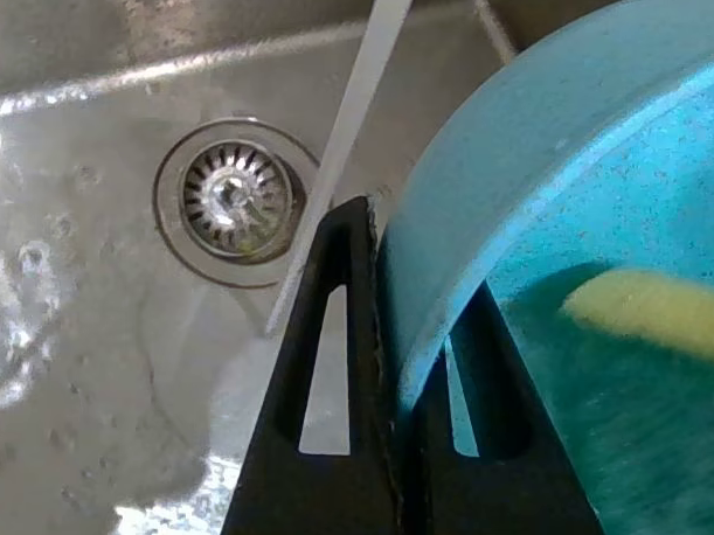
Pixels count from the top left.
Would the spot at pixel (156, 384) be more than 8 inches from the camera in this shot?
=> yes
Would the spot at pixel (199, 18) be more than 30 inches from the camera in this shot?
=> no
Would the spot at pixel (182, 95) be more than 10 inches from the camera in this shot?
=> yes
